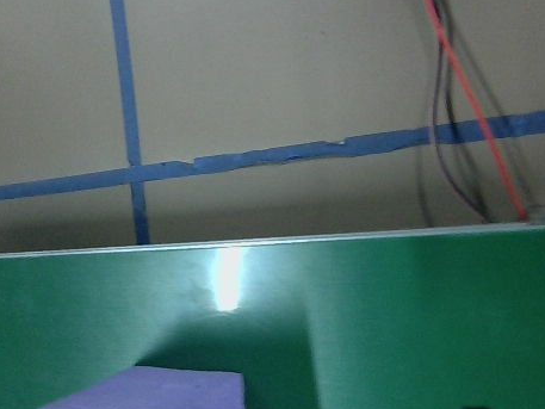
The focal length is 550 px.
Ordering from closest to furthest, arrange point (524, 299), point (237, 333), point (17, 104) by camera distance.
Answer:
point (524, 299)
point (237, 333)
point (17, 104)

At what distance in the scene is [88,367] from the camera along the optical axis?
0.267 metres

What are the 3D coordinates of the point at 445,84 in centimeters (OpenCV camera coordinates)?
(8.1, -5.7, 26.5)

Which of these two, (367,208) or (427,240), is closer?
(427,240)

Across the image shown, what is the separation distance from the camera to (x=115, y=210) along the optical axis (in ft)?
1.123

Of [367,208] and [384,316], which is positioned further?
[367,208]

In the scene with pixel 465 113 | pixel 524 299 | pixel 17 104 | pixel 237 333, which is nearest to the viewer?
pixel 524 299

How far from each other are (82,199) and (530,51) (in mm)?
265

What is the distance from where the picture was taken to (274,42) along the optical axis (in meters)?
0.297

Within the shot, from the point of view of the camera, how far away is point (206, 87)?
0.314 metres

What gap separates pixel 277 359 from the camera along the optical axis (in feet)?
0.750

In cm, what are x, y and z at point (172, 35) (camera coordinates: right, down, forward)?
(-5.8, -9.8, 32.1)

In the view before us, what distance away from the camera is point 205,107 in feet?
1.032

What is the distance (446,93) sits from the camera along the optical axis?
0.265 metres

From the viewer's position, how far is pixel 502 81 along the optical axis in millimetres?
256

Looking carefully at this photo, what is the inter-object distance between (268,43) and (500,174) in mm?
135

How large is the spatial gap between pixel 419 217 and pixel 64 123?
0.230 m

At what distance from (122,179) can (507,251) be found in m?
0.229

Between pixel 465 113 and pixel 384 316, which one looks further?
pixel 465 113

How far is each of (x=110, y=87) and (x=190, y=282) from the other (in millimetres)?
157

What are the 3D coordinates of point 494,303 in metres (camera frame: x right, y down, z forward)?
(0.078, 0.035, 0.196)

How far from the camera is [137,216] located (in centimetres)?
33.5

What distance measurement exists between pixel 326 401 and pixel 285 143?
13.6 centimetres
